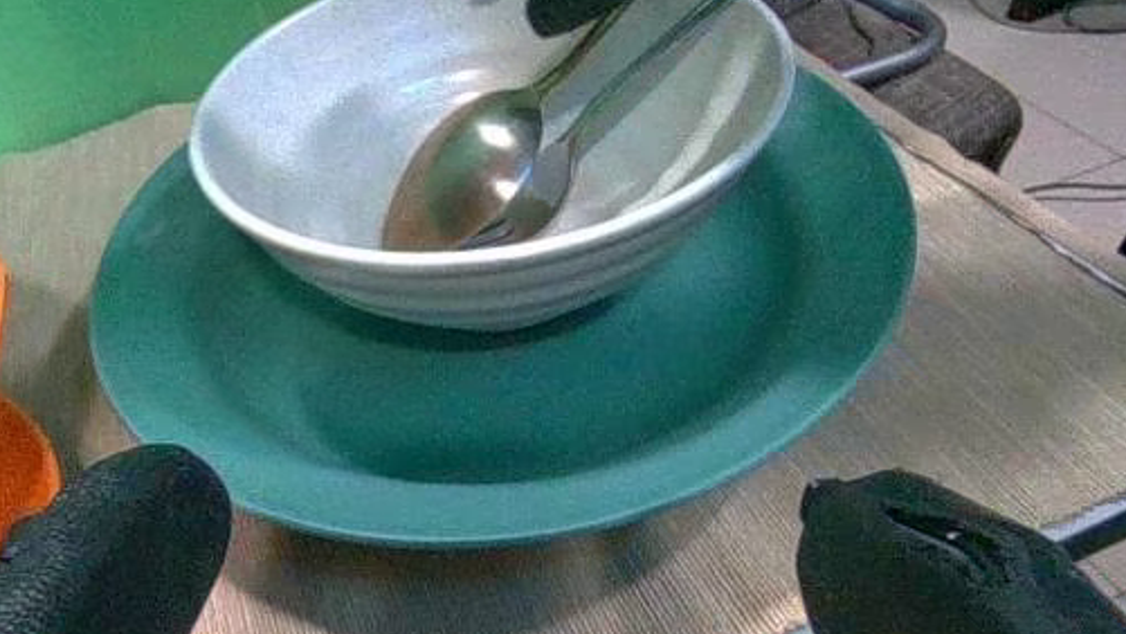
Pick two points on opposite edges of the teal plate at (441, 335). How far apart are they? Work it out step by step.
Real size ≈ 19.9 cm
Endpoints: (100, 378), (912, 277)
Size in pixels = √((912 − 100)² + (378 − 277)²) = 818 px
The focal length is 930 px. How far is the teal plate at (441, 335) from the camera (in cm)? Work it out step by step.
Depth = focal length × real size ÷ size in pixels = 930 × 19.9 ÷ 818 = 22.6 cm
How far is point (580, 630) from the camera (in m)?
0.20
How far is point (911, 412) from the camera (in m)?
0.22
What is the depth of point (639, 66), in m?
0.26
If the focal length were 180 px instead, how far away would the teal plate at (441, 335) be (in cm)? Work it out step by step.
Depth = focal length × real size ÷ size in pixels = 180 × 19.9 ÷ 818 = 4.4 cm
